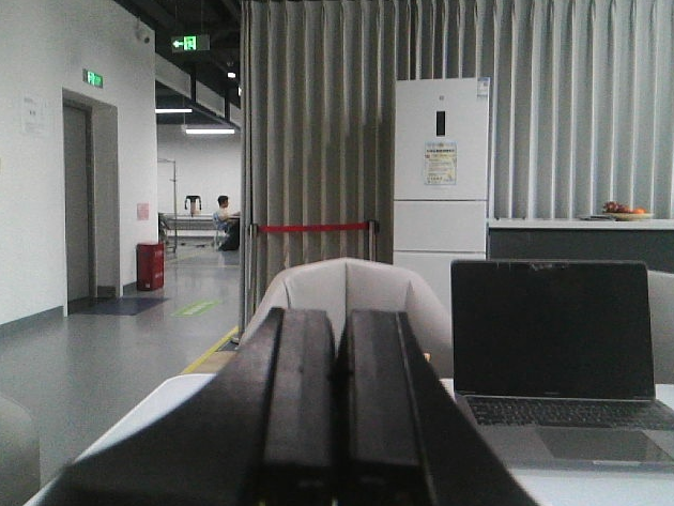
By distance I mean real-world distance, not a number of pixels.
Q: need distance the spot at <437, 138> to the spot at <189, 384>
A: 272 cm
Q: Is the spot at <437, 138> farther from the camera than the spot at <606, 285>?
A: yes
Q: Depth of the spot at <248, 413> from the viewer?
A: 8 cm
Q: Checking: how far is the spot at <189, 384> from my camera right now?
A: 88 cm
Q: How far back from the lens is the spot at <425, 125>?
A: 329 cm
